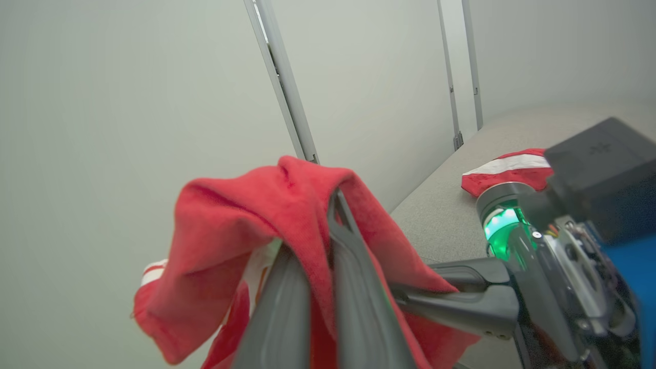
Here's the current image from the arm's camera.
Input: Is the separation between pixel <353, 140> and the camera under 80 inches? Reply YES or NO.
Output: YES.
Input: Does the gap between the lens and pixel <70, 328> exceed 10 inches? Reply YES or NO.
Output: YES.
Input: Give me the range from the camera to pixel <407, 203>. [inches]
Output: 26.1 inches.
